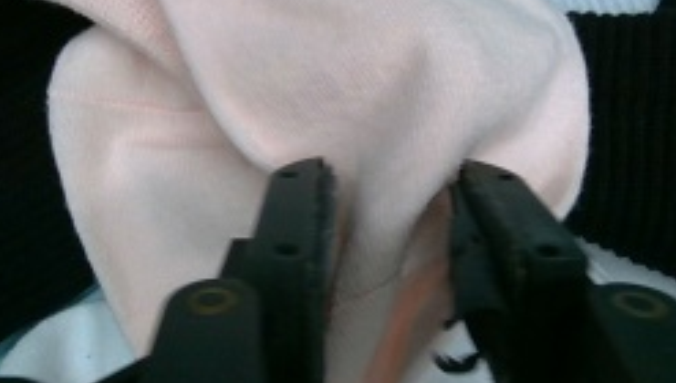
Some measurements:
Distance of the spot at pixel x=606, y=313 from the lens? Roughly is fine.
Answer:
66 mm
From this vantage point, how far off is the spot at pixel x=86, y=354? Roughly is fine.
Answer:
139 mm
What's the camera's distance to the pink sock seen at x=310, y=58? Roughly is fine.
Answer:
97 mm
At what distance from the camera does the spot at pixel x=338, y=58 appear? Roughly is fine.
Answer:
96 mm
